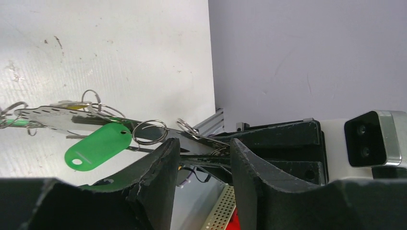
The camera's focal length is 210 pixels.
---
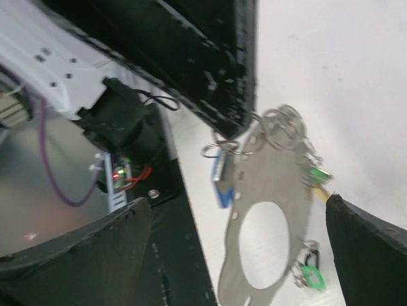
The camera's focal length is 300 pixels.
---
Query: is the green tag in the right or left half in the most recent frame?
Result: Right
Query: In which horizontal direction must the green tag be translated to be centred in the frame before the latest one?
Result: Right
